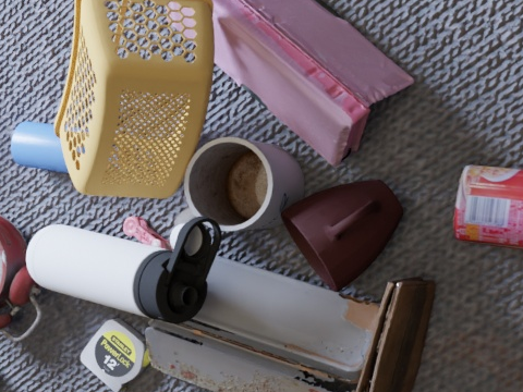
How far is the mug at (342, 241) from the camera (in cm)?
87.9
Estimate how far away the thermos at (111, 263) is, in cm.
95.5
